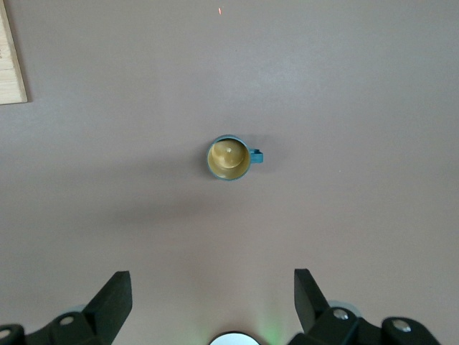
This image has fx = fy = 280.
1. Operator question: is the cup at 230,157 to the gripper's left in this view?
no
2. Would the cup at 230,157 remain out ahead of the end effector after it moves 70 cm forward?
no
